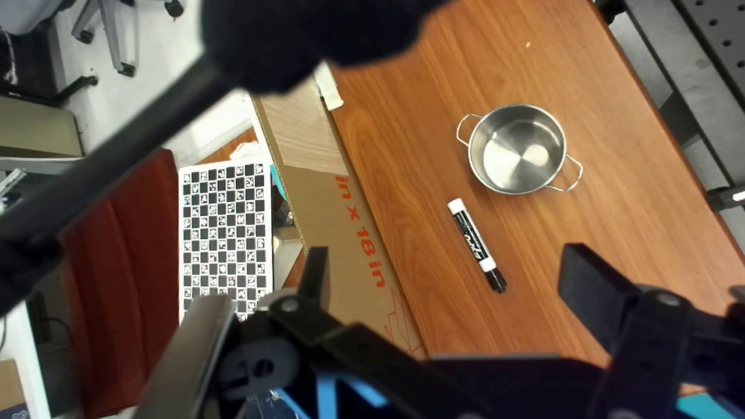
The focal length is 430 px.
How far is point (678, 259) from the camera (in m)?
0.440
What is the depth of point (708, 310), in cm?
42.9
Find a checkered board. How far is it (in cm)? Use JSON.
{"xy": [226, 232], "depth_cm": 71.9}
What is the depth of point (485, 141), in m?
0.513
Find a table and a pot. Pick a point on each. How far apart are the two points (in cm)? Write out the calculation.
Table: at (556, 230), depth ≈ 49.1 cm
Pot: at (517, 150), depth ≈ 51.1 cm
Difference in the image plane ≈ 10.2 cm
Depth difference = 51.1 − 49.1 = 2.0 cm
Total distance = √(difference in the image plane² + depth difference²) = √(10.2² + 2.0²) = 10.4 cm
